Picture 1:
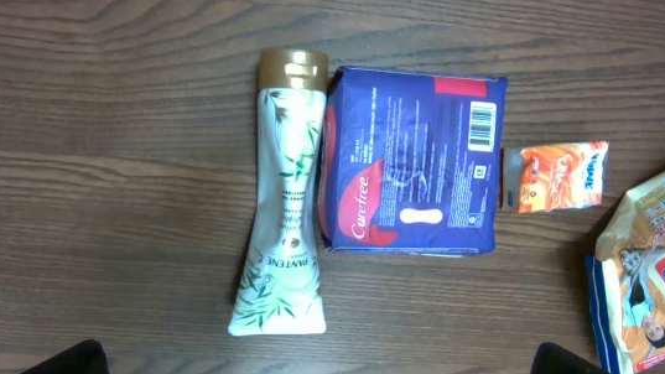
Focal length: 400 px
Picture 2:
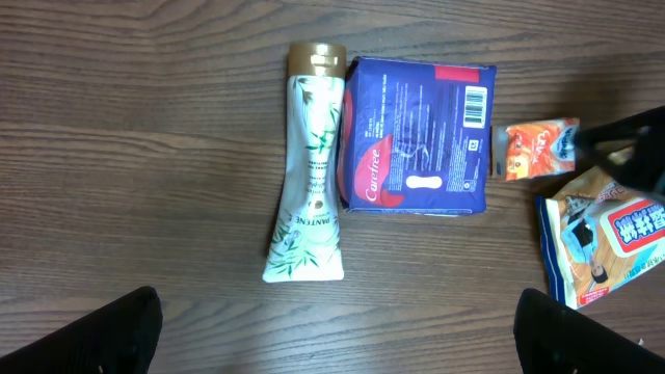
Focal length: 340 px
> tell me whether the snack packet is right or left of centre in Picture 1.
right
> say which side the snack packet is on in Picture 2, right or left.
right
